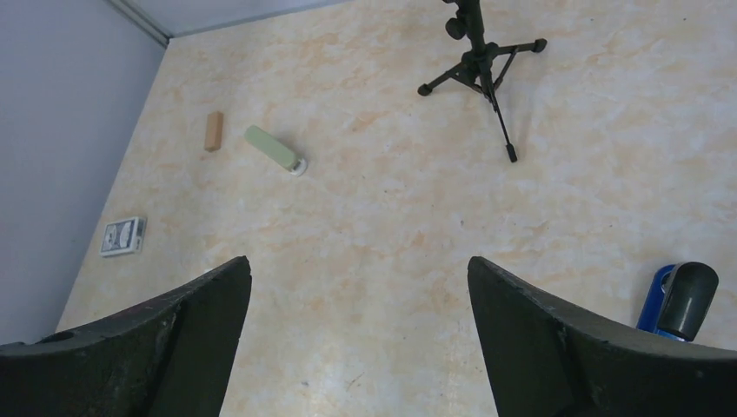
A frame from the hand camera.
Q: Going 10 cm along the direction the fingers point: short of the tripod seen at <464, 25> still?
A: yes
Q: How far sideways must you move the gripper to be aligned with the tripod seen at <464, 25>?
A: 9.9 cm right
